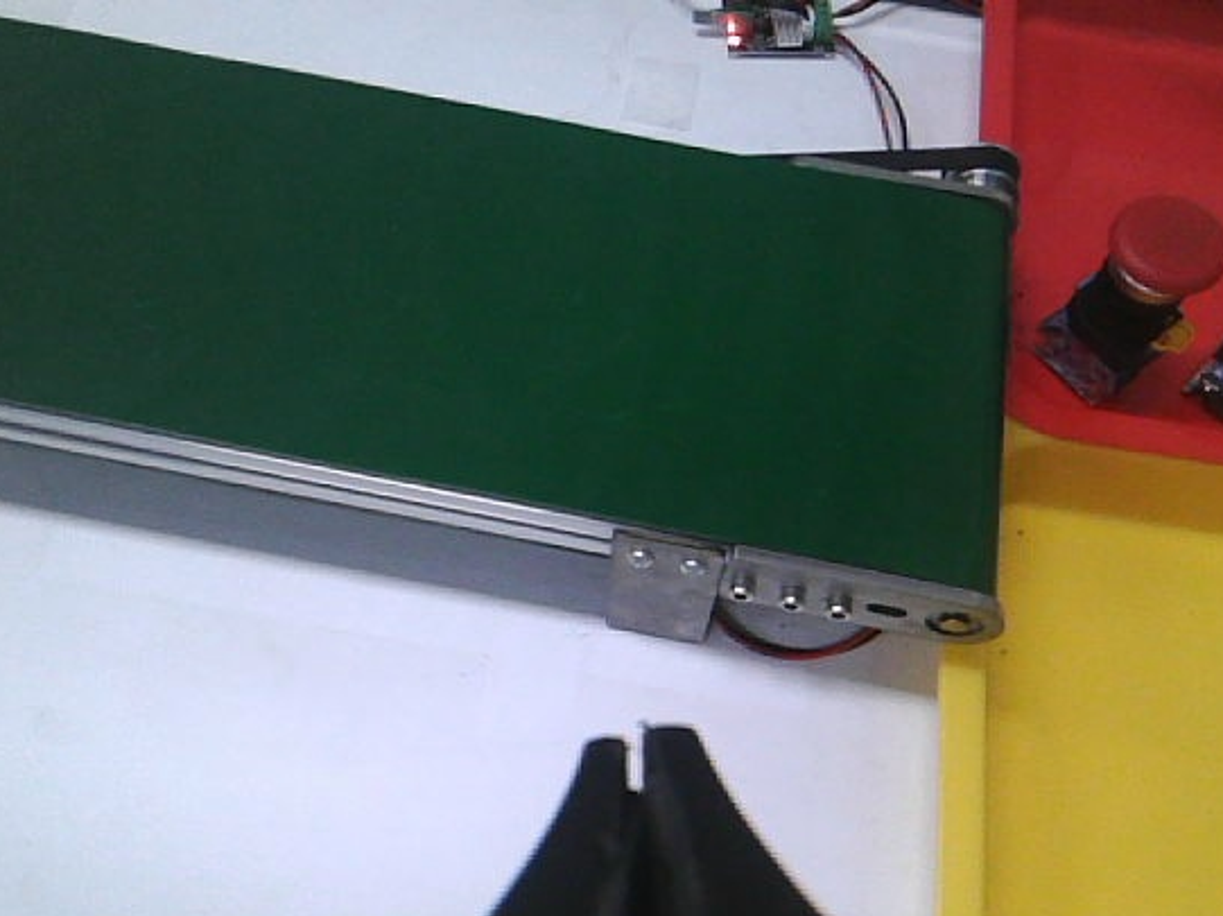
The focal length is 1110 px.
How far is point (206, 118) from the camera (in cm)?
37.8
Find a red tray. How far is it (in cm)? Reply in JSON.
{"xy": [1212, 102], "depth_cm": 50.1}
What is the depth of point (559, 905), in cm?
8.0
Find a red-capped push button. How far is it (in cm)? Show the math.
Pixel: (1167, 243)
Endpoints: (1115, 219), (1222, 272)
Apparent size = √((1222 - 1115)² + (272 - 219)²) = 119 px
Physical size ≈ 3.7 cm
Distance from the camera = focal length · physical size / apparent size = 1110 · 3.7 / 119 = 34.5 cm
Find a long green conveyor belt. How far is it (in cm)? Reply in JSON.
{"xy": [484, 317], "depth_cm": 34.8}
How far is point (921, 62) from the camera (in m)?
0.51
